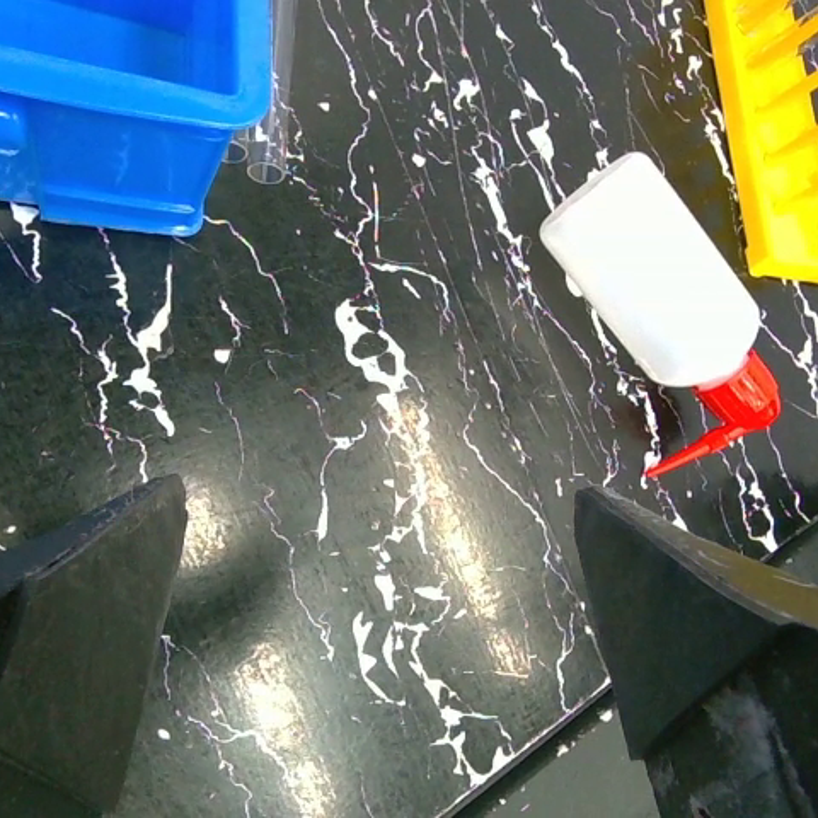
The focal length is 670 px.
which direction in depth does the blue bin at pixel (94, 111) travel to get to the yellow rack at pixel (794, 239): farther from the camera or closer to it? Farther.
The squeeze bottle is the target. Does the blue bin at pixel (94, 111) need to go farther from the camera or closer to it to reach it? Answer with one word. Farther.
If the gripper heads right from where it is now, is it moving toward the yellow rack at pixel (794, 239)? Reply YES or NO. YES.
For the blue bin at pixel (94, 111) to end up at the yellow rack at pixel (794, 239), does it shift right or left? Right.
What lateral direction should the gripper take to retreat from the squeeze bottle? Left.
